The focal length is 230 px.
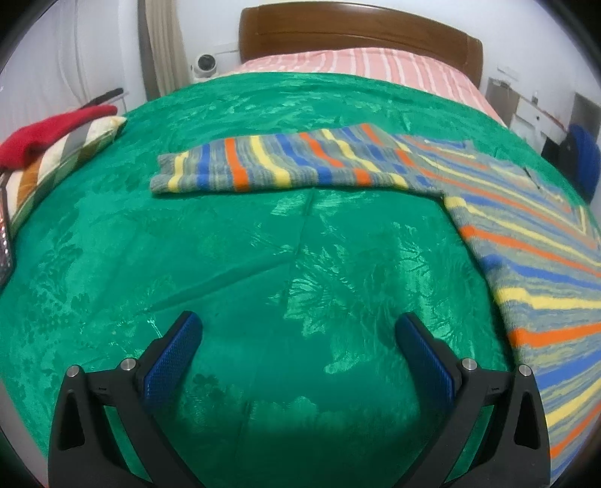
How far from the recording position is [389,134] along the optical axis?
0.243 metres

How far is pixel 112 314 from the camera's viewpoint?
9.1 centimetres

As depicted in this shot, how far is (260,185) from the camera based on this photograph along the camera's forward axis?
15.8 cm

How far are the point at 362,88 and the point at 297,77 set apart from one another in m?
0.261

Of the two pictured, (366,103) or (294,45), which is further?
(294,45)

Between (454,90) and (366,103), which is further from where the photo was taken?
(454,90)

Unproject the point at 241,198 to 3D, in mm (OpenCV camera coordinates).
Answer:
(-38, -30, 154)

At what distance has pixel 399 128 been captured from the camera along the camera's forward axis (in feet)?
0.895

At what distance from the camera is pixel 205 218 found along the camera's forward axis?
0.141 meters

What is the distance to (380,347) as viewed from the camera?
85mm

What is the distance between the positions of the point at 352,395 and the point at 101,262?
6.67 inches

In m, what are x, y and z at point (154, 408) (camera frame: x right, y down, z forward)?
(-0.044, 0.052, 0.047)

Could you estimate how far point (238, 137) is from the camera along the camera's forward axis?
0.216m

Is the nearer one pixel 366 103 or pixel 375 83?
pixel 366 103

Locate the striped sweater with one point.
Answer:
(518, 232)

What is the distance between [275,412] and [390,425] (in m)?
0.044

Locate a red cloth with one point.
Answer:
(49,131)

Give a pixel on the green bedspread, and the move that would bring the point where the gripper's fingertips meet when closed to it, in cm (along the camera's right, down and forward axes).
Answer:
(263, 262), offset (-1.7, -2.4, -1.4)

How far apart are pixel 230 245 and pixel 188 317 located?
5.0 centimetres

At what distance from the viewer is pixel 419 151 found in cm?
21.2
